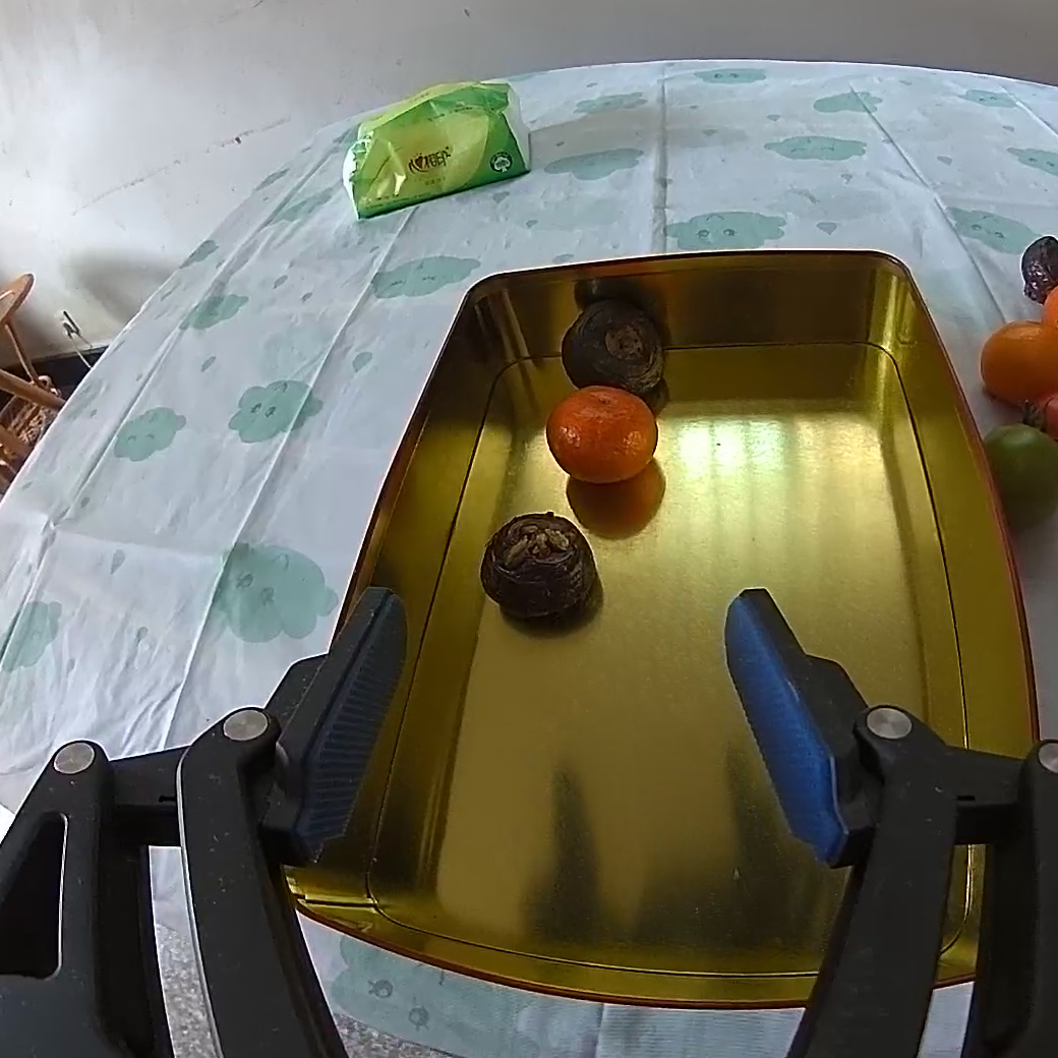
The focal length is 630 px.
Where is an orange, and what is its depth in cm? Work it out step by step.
Pixel: (599, 429)
Edges: (546, 435), (656, 435)
Size in pixels = 656 - 546 = 110 px
Physical size ≈ 3.8 cm
Depth = focal length × physical size / size in pixels = 630 × 3.8 / 110 = 21.8 cm
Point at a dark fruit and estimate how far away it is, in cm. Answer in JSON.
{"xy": [1046, 263], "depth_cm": 22.1}
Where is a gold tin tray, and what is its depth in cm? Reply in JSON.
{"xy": [566, 815], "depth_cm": 15.6}
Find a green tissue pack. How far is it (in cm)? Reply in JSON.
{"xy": [458, 135], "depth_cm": 40.1}
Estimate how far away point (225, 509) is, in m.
0.267
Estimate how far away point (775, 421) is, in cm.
23.2
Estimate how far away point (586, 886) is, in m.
0.141
